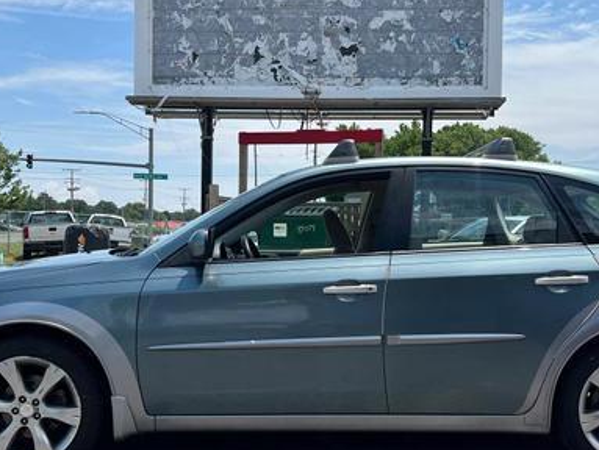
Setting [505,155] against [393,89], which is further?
[393,89]

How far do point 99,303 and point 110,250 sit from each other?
0.89m

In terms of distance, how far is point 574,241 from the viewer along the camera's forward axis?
4.20 meters

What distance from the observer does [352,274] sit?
4.09 metres

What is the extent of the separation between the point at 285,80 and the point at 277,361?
15.1 m

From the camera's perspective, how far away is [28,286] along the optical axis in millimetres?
4153

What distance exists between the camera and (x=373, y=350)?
4.02m

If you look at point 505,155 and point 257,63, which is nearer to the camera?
point 505,155

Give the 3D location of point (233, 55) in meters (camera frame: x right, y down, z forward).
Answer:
(-1.54, -4.01, 18.56)

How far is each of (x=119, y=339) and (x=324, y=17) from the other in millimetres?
15381

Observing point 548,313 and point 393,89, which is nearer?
point 548,313

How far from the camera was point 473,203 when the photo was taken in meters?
4.31

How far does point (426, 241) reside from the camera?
4.21m

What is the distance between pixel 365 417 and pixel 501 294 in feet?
3.17

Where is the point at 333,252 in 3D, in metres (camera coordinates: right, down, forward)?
(0.19, 0.15, 4.31)

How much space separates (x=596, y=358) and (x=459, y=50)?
14.9m

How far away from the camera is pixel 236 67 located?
60.9ft

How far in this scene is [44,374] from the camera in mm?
4107

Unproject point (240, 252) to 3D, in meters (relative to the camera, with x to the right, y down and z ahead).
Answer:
(-0.34, 0.16, 4.46)

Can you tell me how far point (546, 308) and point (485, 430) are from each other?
0.73 metres

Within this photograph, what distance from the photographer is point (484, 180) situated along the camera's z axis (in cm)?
436
